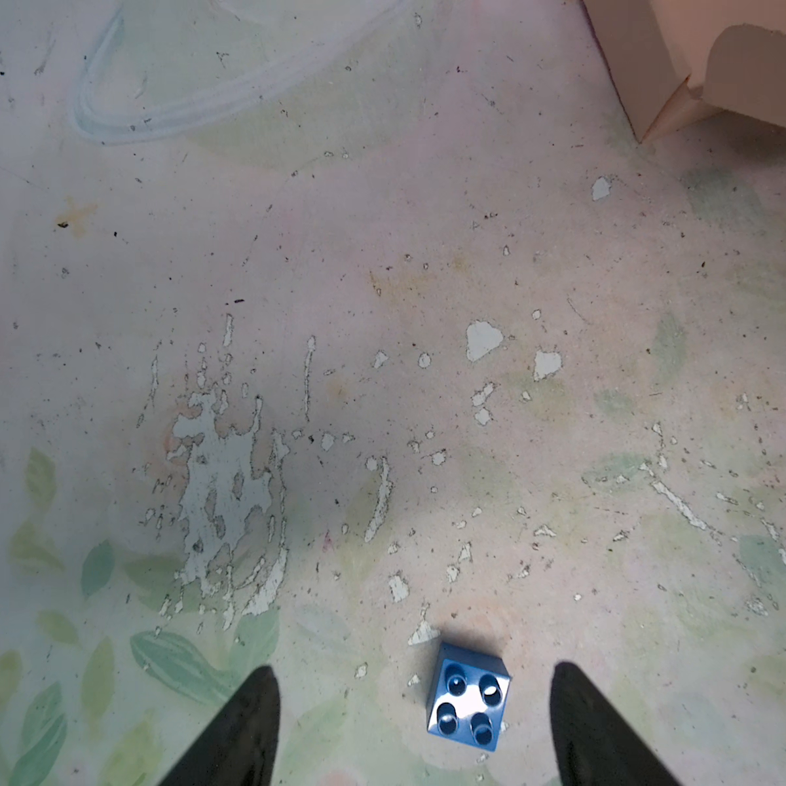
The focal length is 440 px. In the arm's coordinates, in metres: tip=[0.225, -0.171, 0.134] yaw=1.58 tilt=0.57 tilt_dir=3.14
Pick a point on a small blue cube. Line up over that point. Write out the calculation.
Small blue cube: at (469, 694)
Where the gripper would land: (405, 566)
Gap right in the picture ~ 0.030 m
Gap up in the picture ~ -0.049 m
Picture right, in the arm's axes = (cos(yaw), sin(yaw)) = (cos(1.58), sin(1.58)) = (-0.009, 1.000)
Picture up, in the arm's axes = (-sin(yaw), cos(yaw)) = (-1.000, -0.009)
Move = gap right * picture right + gap up * picture up = 0.030 * (-0.009, 1.000) + (-0.049) * (-1.000, -0.009) = (0.049, 0.030) m
Goal = tip + move = (0.225, -0.171) + (0.049, 0.030) = (0.274, -0.141) m
Distance to move = sqrt(0.049**2 + 0.030**2) = 0.057 m
Lined up to begin with (within 0.02 m)? 0.057 >= 0.02, so no
